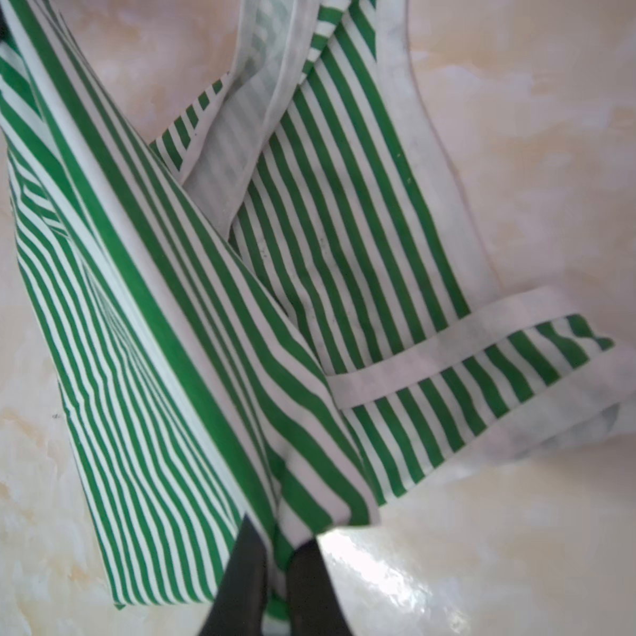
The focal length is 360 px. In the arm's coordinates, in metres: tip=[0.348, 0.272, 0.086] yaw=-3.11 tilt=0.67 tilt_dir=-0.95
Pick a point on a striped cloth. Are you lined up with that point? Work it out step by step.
Striped cloth: at (320, 334)
Spot straight below the gripper: (334, 448)
Error right in the picture ≈ -0.002 m
Error up in the picture ≈ 0.047 m
Picture right, in the arm's axes = (cos(yaw), sin(yaw)) = (cos(-3.11), sin(-3.11)) = (-1.000, -0.032)
Picture up, in the arm's axes = (-sin(yaw), cos(yaw)) = (0.032, -1.000)
Move = error right × picture right + error up × picture up = -0.002 × (-1.000, -0.032) + 0.047 × (0.032, -1.000) = (0.004, -0.047) m
New position = tip + move = (0.348, 0.272) + (0.004, -0.047) = (0.352, 0.225) m
Length of the move = √(0.004² + (-0.047)²) = 0.047 m
Lined up (within 0.02 m)? 0.047 ≥ 0.02, so no
